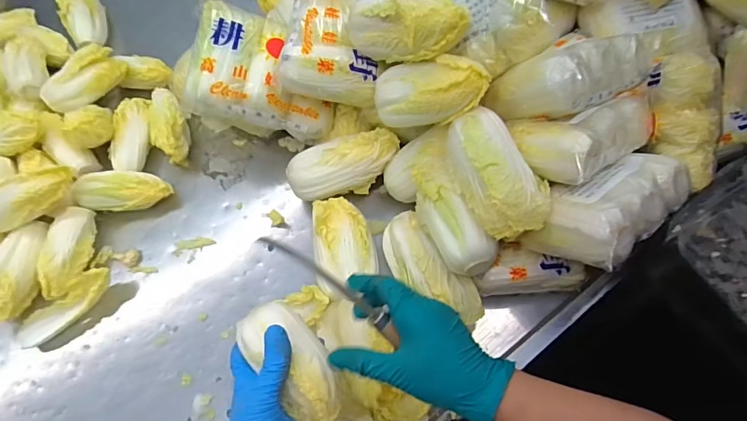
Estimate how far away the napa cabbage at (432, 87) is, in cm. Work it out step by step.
Edge pixels: (374, 104), (491, 77)
Physical size ≈ 13.8 cm
Size in pixels = √((491 − 374)² + (104 − 77)²) = 120 px
Focal length ≈ 440 px
Distance = focal length × physical size ÷ size in pixels = 440 × 13.8 ÷ 120 = 50.6 cm
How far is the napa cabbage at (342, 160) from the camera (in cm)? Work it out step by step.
Edge pixels: (285, 174), (400, 146)
Physical size ≈ 15.6 cm
Size in pixels = √((400 − 285)² + (174 − 146)²) = 118 px
Distance = focal length × physical size ÷ size in pixels = 440 × 15.6 ÷ 118 = 58.2 cm
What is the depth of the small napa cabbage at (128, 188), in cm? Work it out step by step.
Edge pixels: (71, 191), (173, 191)
Physical size ≈ 13.8 cm
Size in pixels = 173 − 71 = 102 px
Distance = focal length × physical size ÷ size in pixels = 440 × 13.8 ÷ 102 = 59.5 cm
